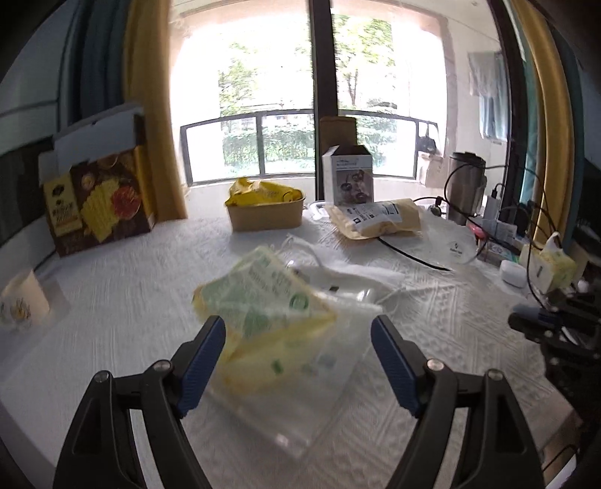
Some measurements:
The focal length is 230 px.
(1) How far into the scene is the yellow packet at (262, 320), counting from the camera?
[1] 106 millimetres
[2] 152 millimetres
Solution: 2
(2) How far into the scene is the small white carton at (351, 175), counting from the camera?
[1] 441 millimetres
[2] 635 millimetres
Solution: 1
(3) How far into the scene is the brown paper bowl at (265, 216), counting from the camera?
[1] 437 millimetres
[2] 287 millimetres
Solution: 1
(4) How far into the scene is the table at (132, 300), counting from the camera?
[1] 270 millimetres
[2] 570 millimetres
[3] 1202 millimetres
Solution: 1
(5) How far into the scene is the steel tumbler at (464, 188), counting from the camera?
[1] 38 millimetres
[2] 387 millimetres
[3] 82 millimetres
[4] 179 millimetres
Solution: 2
(6) How far into the scene is the surface at (438, 346), counting from the camera?
[1] 188 millimetres
[2] 87 millimetres
Solution: 1
